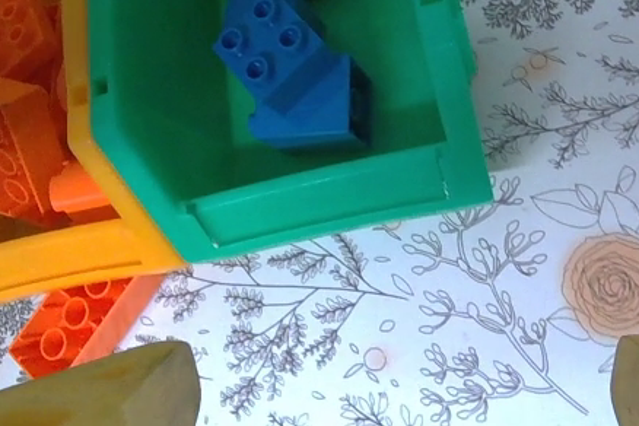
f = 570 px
From the fingertips, the distance to the green container near column 323, row 215 comes to 5 inches.
